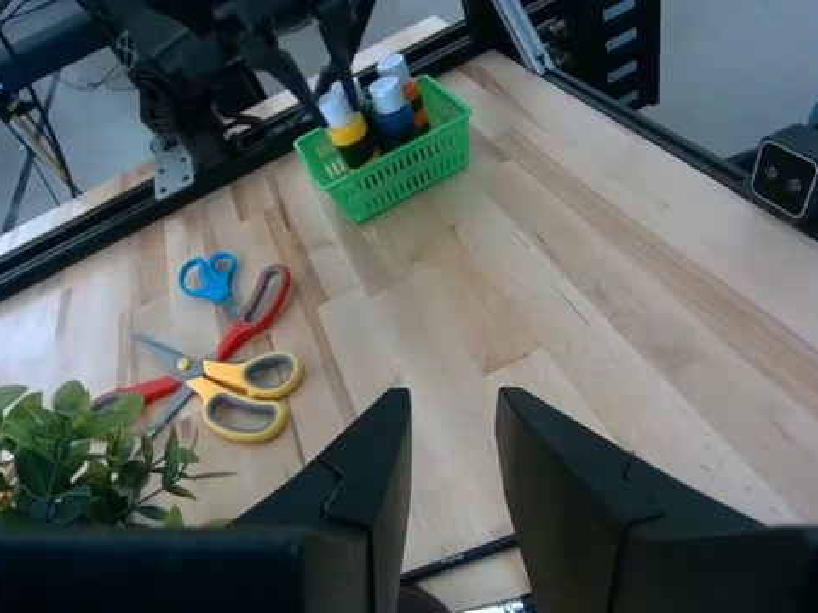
side shift to align with the basket seen at column 406, row 171 (metres) ... 0.011 to the left
end effector to the basket seen at column 406, row 171 axial (metres) ... 0.417
up/down move to align with the basket seen at column 406, row 171 (tool frame) (metres) ... 0.004 up
